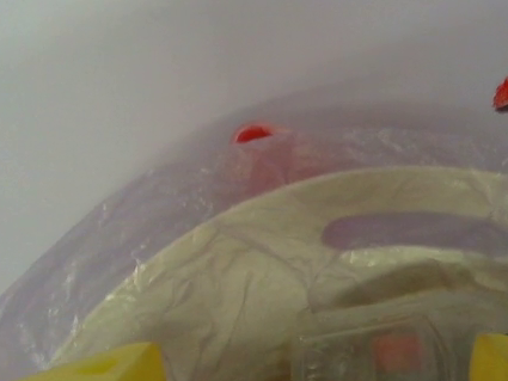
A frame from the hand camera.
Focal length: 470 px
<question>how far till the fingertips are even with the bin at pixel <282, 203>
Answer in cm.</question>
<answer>Something like 10.8 cm.</answer>
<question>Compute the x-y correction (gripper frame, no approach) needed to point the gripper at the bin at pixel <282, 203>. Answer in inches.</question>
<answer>It's 0.5 in left and 0.8 in down.</answer>
